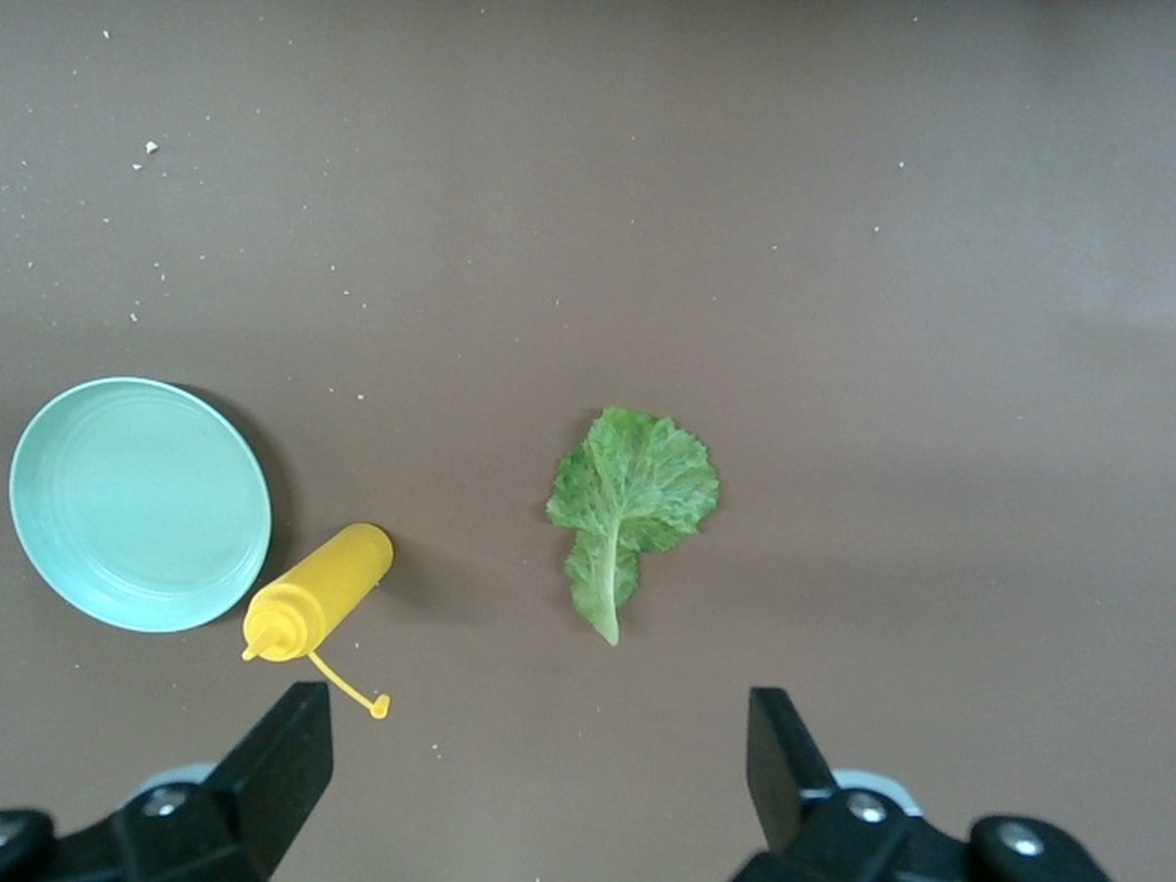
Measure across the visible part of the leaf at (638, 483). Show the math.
Physical span: about 13.8 cm
Opposite edges: (570, 578), (678, 429)
Span in the image = sqrt((678 - 570)^2 + (578 - 429)^2) = 184 px
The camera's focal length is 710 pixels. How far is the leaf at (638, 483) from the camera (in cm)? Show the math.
Distance = focal length * physical span / span in the image = 710 * 13.8 / 184 = 53.2 cm
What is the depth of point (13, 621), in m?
0.58
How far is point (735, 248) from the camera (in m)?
0.51
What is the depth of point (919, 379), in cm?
52.1
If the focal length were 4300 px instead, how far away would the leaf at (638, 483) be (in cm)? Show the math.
Distance = focal length * physical span / span in the image = 4300 * 13.8 / 184 = 322.5 cm
